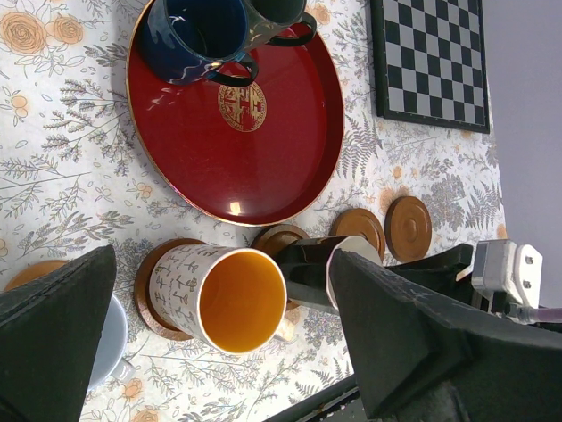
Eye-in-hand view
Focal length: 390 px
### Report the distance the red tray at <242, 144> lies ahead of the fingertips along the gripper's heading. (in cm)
Approximately 28.1 cm

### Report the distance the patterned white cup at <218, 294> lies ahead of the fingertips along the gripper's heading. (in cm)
Approximately 10.9 cm

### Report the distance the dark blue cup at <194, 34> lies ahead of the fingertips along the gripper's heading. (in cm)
Approximately 35.2 cm

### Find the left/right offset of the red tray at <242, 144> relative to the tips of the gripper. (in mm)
Right 17 mm

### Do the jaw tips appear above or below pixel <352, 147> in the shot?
Below

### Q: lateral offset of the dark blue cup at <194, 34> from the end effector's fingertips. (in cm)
Left 3.8 cm

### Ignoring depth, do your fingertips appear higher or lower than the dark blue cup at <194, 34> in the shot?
Lower

